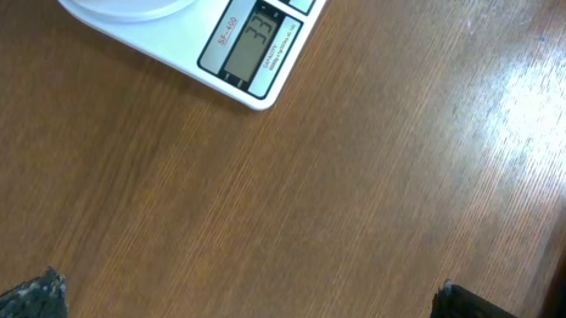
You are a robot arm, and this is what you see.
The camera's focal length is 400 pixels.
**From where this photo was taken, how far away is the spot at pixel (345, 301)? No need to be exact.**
292 mm.

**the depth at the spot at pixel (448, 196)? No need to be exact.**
309 mm.

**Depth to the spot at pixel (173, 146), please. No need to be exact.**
294 mm.

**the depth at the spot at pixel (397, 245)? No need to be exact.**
301 mm.

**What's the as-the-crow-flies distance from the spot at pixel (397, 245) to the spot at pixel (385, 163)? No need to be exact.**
62 mm.

